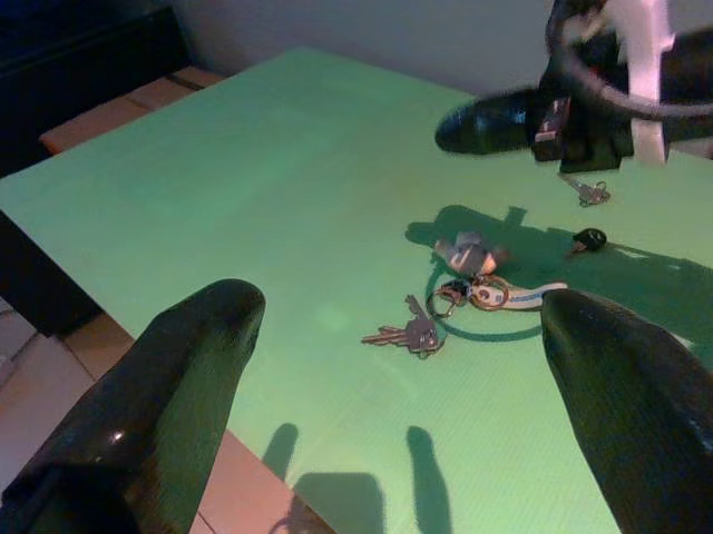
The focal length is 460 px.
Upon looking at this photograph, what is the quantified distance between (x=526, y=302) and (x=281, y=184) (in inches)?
9.22

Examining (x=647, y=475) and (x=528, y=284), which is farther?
(x=528, y=284)

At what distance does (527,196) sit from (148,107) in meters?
0.696

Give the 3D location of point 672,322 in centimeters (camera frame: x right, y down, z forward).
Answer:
(19.6, 3.2, 28.2)

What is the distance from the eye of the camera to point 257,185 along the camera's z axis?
0.407m

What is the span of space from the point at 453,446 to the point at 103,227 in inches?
12.98

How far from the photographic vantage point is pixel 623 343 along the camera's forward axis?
7.3 centimetres

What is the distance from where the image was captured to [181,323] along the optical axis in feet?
0.253

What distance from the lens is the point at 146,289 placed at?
32.5 cm

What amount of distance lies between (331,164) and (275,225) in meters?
0.095

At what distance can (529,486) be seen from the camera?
0.714ft

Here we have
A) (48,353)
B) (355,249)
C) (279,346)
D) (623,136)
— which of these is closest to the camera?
(623,136)

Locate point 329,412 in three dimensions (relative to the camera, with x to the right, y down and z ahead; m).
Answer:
(-0.018, 0.078, 0.250)

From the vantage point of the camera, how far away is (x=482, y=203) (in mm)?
367

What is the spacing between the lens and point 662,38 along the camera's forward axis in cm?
17.1

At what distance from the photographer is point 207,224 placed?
0.373 metres

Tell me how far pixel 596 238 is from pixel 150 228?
1.152ft

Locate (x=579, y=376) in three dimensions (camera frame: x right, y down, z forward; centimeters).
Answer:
(4.1, 2.0, 8.5)

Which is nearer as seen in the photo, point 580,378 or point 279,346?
point 580,378

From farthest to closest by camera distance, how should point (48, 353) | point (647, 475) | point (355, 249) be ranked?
point (48, 353)
point (355, 249)
point (647, 475)

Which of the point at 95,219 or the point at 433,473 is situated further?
the point at 95,219

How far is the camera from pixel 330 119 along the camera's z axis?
1.590ft

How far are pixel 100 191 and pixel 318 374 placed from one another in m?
0.297
